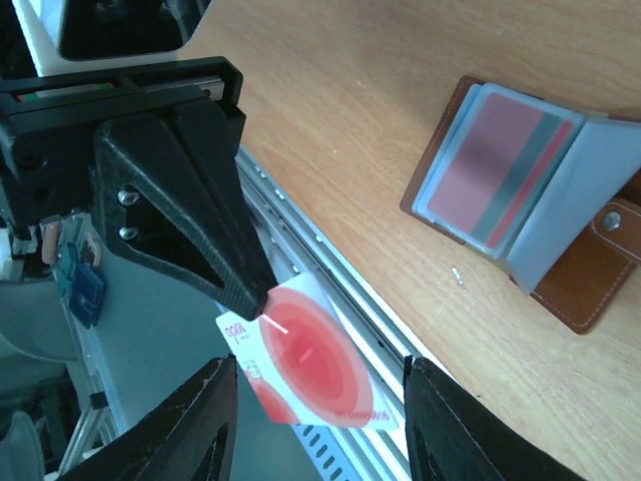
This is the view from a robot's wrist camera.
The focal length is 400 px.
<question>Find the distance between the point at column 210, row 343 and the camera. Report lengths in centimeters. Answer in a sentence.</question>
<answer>The camera sees the point at column 210, row 343 at a depth of 47.3 centimeters.</answer>
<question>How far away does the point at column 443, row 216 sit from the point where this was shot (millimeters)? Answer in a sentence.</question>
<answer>The estimated depth of the point at column 443, row 216 from the camera is 270 millimeters.</answer>
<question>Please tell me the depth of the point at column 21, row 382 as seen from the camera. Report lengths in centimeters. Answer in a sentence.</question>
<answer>Along the camera's viewing axis, the point at column 21, row 382 is 308.5 centimeters out.</answer>
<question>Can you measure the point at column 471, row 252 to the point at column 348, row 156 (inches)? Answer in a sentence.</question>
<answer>The direct distance between the point at column 471, row 252 and the point at column 348, row 156 works out to 5.3 inches.</answer>
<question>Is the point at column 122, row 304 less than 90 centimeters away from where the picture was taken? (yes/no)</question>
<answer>Yes.</answer>
